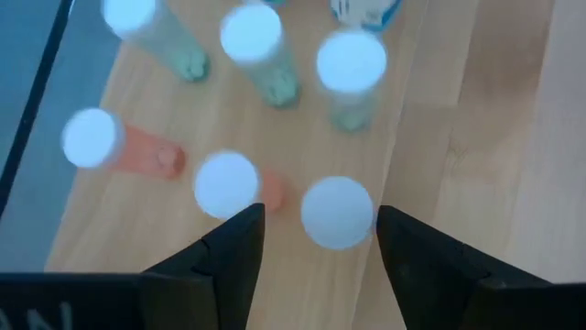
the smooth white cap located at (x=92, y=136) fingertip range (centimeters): 10.5
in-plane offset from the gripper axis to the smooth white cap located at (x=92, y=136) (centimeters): left: 9.8, up: 2.5
